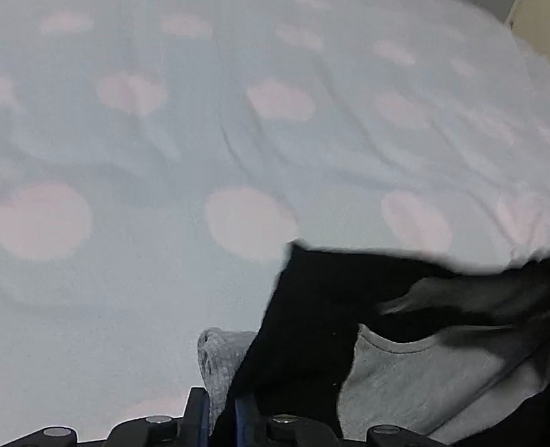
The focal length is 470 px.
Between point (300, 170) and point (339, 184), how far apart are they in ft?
0.11

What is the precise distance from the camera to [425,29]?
0.74 metres

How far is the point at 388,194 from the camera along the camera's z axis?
1.275 ft

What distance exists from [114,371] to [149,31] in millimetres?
402

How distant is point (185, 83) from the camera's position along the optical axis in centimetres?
43.0

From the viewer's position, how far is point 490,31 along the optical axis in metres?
0.89

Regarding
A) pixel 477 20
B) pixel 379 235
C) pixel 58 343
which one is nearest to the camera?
pixel 58 343

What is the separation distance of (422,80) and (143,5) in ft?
1.20

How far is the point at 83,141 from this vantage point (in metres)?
0.34

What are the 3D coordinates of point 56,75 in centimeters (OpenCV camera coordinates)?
(-20.4, -14.9, 40.2)

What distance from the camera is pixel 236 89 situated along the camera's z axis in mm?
438

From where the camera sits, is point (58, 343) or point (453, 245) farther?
point (453, 245)

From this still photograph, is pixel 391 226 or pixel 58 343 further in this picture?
pixel 391 226

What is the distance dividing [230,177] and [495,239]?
0.784 feet

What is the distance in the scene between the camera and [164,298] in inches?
10.78

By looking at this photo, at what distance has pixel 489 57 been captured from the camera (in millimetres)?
744

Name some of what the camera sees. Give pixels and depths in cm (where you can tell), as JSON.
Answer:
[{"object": "black-and-grey garment", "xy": [310, 321]}, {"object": "bed sheet", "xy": [34, 145], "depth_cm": 33.0}]

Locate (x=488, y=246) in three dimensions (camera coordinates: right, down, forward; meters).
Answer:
(0.187, 0.015, 0.382)
